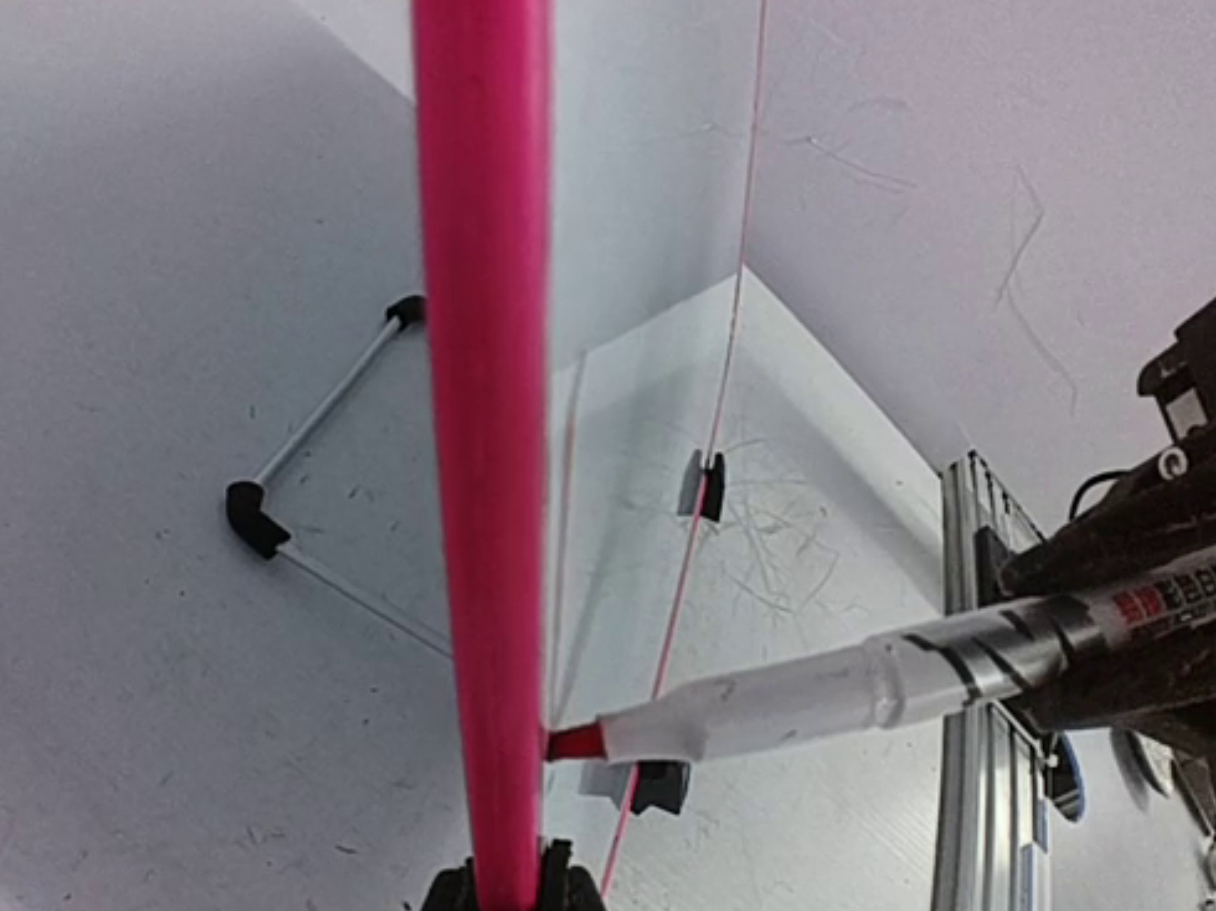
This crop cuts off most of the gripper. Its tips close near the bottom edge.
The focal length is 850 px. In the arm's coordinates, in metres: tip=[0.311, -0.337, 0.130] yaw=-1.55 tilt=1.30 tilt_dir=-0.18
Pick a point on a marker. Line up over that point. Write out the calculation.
Marker: pixel (919, 673)
Spot straight below the gripper: (522, 894)
Error right in the image ~ 0.010 m
Error up in the image ~ 0.008 m
Image right, in the arm's axes = (cos(yaw), sin(yaw)) = (cos(-1.55), sin(-1.55)) = (0.021, -1.000)
Image up, in the arm's axes = (-sin(yaw), cos(yaw)) = (1.000, 0.021)
Move = error right * image right + error up * image up = 0.010 * (0.021, -1.000) + 0.008 * (1.000, 0.021) = (0.008, -0.010) m
Target = tip + move = (0.311, -0.337) + (0.008, -0.010) = (0.319, -0.347) m
Distance to move = sqrt(0.008**2 + (-0.010)**2) = 0.013 m
Lined up before the move (within 0.02 m)? 0.013 < 0.02, so yes
